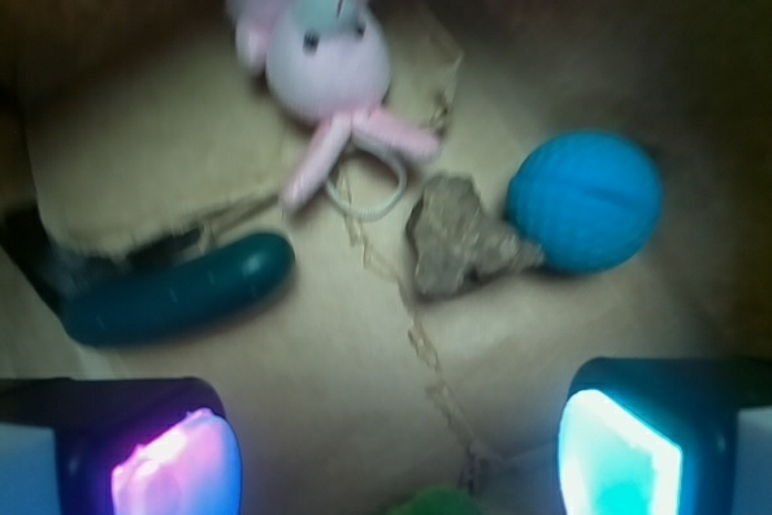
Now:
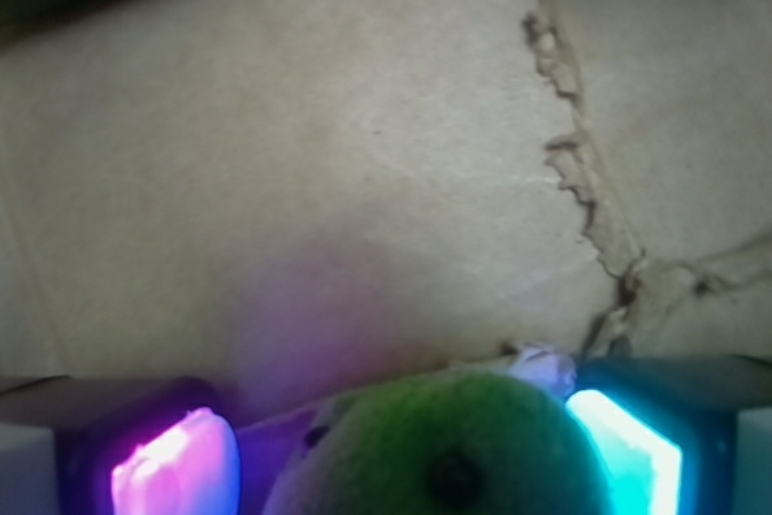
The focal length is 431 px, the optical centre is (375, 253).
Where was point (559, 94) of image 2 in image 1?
[429, 366]
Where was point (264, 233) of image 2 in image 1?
[298, 445]
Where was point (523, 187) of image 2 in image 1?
[418, 410]
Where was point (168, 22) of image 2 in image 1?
[240, 343]
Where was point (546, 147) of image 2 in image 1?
[426, 390]
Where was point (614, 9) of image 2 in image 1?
[449, 321]
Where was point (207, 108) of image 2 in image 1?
[264, 385]
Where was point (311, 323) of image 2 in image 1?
[326, 487]
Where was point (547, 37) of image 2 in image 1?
[420, 338]
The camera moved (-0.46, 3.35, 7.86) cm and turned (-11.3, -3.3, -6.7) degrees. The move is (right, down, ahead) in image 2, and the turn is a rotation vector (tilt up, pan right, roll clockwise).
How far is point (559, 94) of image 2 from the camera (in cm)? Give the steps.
Match in image 1: (429, 366)
Lens distortion: small
Corrected for the turn = (429, 366) rotated by (11.3, 3.3, 6.7) degrees = (444, 286)
Disparity in y = 286 − 94 = 192 px
Pixels from centre = 286 − 253 = 33 px
Depth = (focal length × move down − pixels from centre × move ahead) / disparity = (431 × 3.35 − 33 × 7.86) / 192 = (1443.85 − 259.38) / 192 = 1184.47 / 192 = 6.2 cm
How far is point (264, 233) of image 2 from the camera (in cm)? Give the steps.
Match in image 1: (298, 445)
Lens distortion: small
Corrected for the turn = (298, 445) rotated by (11.3, 3.3, 6.7) degrees = (312, 341)
Disparity in y = 341 − 233 = 108 px
Pixels from centre = 341 − 253 = 88 px
Depth = (focal length × move down − pixels from centre × move ahead) / disparity = (431 × 3.35 − 88 × 7.86) / 108 = (1443.85 − 691.68) / 108 = 752.17 / 108 = 7.0 cm
